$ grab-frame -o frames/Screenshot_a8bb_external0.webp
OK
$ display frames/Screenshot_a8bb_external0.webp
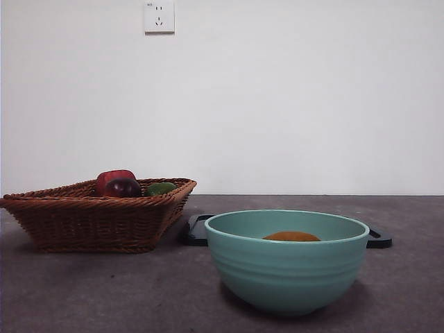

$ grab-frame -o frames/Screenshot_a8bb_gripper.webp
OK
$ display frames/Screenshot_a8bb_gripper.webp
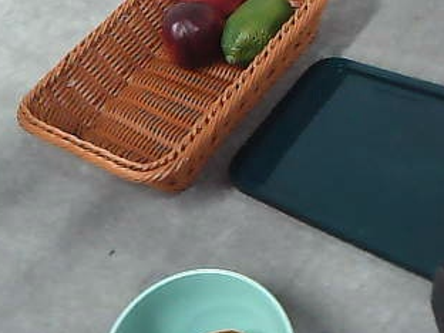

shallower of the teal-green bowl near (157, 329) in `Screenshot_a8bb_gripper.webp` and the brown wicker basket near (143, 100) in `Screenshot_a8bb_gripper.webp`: teal-green bowl
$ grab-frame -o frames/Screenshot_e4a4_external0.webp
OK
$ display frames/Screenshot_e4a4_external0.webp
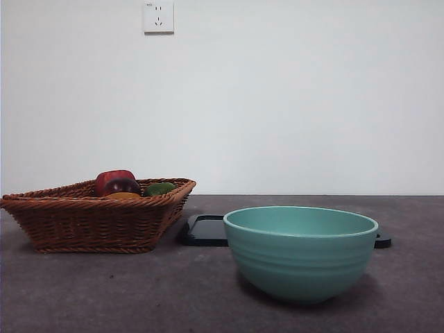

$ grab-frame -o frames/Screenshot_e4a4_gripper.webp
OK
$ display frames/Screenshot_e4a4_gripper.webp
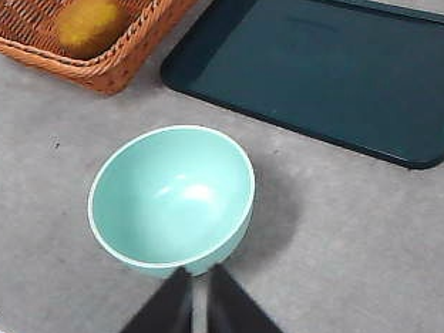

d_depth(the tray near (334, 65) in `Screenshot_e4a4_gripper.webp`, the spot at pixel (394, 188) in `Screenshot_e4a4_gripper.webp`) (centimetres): 8.3
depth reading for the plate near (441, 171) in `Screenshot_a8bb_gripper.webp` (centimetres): 48.4
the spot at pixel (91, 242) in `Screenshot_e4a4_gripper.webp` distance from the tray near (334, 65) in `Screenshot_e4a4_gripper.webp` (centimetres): 25.9
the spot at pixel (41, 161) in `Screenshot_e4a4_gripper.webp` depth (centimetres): 56.4
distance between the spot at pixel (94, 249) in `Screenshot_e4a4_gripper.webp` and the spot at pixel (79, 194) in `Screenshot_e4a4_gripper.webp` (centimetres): 5.9
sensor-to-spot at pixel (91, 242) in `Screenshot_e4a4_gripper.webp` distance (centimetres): 50.3
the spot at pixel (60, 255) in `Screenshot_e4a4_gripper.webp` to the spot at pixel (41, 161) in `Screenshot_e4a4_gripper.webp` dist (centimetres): 10.3
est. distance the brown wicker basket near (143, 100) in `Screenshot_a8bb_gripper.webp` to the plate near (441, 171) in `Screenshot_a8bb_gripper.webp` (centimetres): 28.0
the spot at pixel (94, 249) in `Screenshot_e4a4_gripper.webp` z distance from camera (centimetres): 49.9
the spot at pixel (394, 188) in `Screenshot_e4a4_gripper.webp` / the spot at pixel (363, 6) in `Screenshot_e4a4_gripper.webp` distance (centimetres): 20.4
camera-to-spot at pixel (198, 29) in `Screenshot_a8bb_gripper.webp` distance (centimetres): 57.9
